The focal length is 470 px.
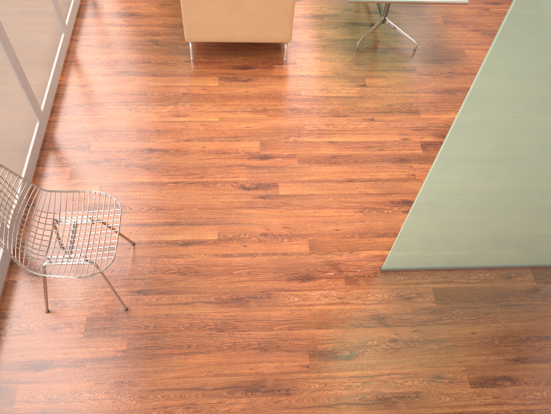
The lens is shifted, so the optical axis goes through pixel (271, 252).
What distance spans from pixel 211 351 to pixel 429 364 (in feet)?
4.02

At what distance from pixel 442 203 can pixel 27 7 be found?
117 inches

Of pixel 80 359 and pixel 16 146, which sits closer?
pixel 80 359

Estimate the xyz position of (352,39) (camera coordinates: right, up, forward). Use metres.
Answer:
(0.72, 1.90, 4.23)

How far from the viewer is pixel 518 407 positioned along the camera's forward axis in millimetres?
2573

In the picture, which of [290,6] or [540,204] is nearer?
[540,204]

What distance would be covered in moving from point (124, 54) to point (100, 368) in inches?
106

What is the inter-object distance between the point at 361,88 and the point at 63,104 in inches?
92.4

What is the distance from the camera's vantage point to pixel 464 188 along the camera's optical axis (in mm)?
2314

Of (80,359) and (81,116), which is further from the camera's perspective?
(81,116)

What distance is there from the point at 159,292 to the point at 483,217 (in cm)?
187

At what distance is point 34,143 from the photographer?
10.7 feet

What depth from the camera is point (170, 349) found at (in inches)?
104

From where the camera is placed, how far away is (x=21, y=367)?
2550 millimetres

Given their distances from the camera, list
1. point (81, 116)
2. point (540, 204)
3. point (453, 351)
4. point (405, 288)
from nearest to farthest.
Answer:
point (540, 204) → point (453, 351) → point (405, 288) → point (81, 116)

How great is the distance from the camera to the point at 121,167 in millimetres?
3315

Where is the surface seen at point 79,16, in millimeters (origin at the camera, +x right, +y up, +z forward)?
(-1702, 2085, 4199)

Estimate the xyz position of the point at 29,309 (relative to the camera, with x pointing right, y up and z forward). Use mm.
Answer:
(-1391, -324, 2727)

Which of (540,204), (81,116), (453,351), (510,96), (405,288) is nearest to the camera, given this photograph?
(510,96)

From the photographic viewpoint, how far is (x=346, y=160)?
11.3ft

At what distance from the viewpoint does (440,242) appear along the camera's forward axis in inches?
108

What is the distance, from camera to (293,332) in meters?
2.73

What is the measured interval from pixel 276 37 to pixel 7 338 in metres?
2.93
